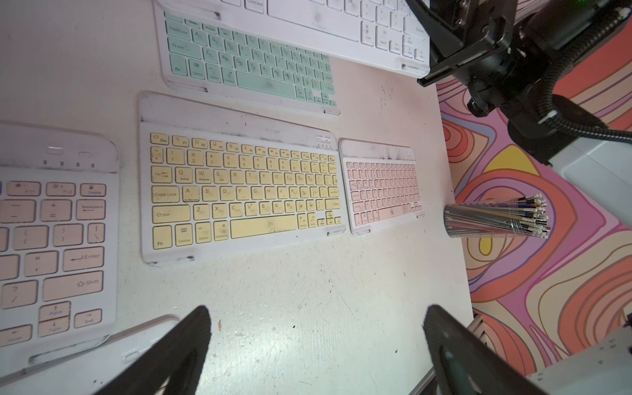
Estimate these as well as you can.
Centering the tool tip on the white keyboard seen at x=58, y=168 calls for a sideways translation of one hundred ninety-one millimetres to the left.
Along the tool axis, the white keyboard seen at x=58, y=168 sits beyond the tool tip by ninety-one millimetres.
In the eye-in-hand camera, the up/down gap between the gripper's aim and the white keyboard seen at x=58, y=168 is thirty-one millimetres up.
